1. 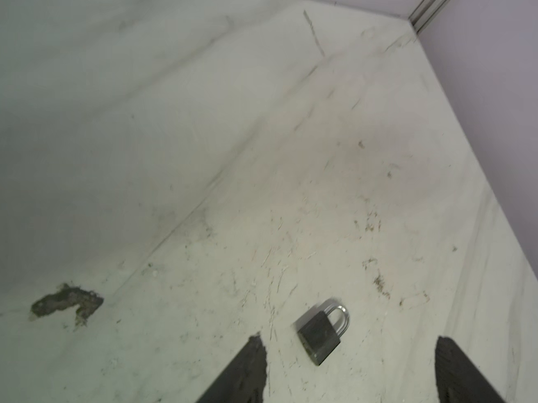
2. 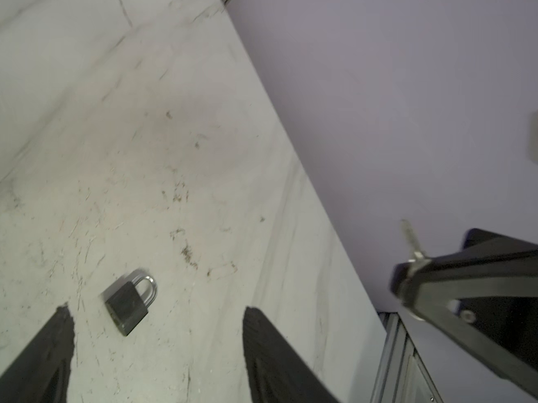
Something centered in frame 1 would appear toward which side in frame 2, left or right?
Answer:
left
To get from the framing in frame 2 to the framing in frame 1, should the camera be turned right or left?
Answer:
left
